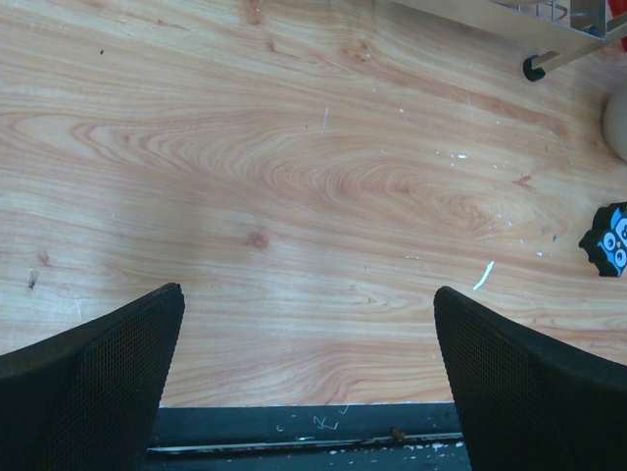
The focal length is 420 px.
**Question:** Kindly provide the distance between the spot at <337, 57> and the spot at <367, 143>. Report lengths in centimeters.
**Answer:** 7

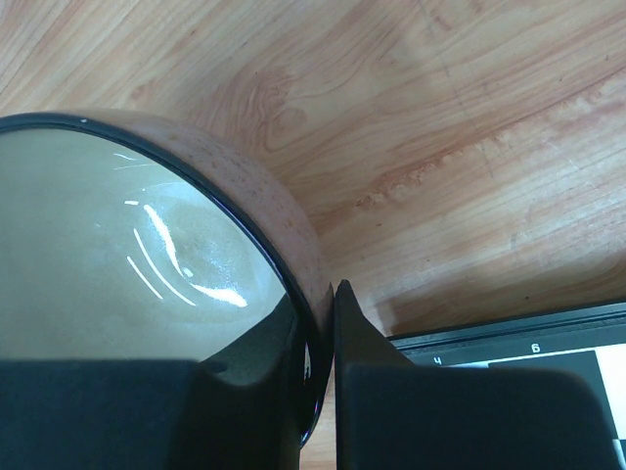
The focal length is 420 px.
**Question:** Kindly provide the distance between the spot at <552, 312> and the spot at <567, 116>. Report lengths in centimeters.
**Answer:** 7

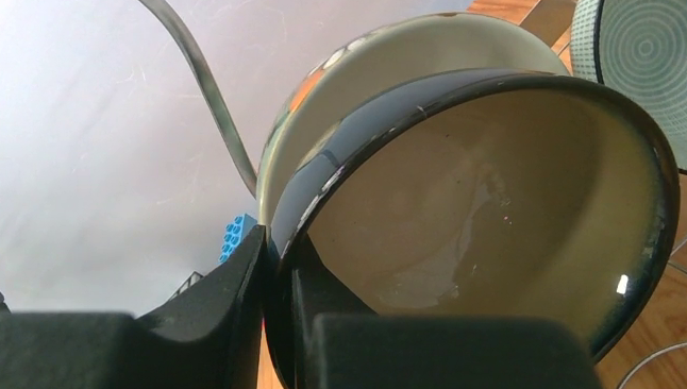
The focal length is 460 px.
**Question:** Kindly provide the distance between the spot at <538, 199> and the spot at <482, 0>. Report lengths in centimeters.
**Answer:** 42

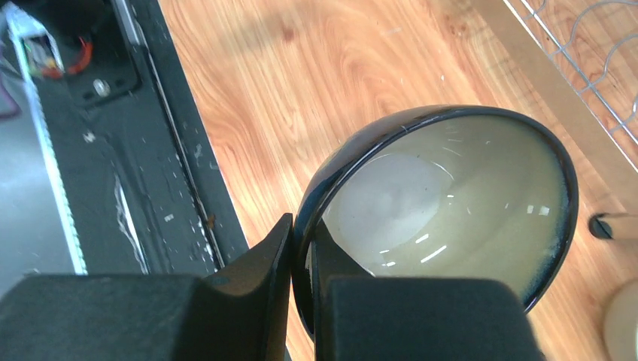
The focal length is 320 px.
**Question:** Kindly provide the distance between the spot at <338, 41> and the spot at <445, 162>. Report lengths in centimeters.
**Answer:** 22

